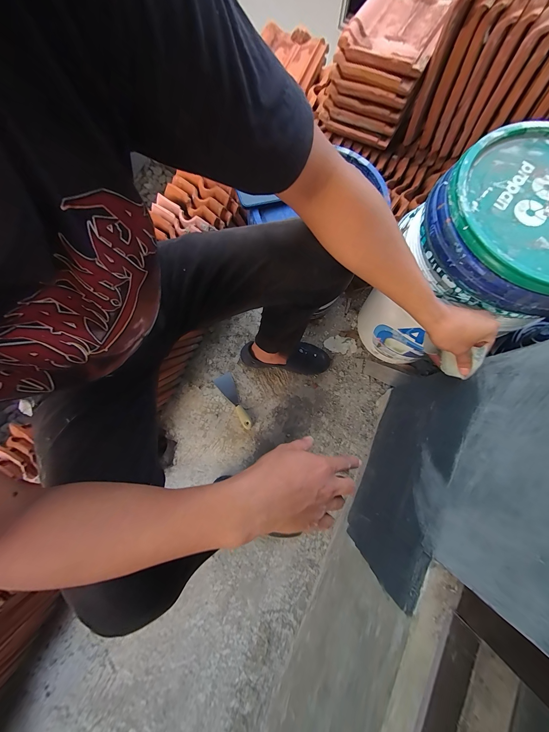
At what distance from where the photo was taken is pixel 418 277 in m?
0.356

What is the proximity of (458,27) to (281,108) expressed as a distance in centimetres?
64.9

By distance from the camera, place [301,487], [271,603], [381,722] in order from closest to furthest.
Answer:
[301,487], [381,722], [271,603]

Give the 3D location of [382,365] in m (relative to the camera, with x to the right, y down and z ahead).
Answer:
(0.366, -0.001, 0.878)

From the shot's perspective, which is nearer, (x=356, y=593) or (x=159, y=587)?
(x=159, y=587)

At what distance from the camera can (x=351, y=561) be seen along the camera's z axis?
582 mm

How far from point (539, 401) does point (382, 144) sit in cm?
74.2

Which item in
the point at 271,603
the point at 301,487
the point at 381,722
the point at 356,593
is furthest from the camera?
the point at 271,603

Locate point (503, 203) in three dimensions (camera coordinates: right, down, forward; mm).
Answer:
(369, -261, 416)

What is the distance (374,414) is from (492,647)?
56.8 centimetres

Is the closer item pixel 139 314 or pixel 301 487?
pixel 301 487

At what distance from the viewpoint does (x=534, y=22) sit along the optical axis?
47.9 cm

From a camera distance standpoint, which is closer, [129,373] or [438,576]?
[438,576]

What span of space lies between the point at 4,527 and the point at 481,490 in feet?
1.693

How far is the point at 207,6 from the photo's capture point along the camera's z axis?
16.4 cm

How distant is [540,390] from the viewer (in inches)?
12.48

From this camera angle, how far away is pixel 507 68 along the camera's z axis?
21.51 inches

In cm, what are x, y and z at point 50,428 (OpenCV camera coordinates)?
(-33.1, 9.3, 38.2)

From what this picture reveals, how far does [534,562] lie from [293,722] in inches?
25.53

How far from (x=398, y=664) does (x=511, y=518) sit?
236mm

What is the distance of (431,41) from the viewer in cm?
55.5

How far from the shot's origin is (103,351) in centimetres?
30.6

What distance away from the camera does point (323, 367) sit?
0.837m
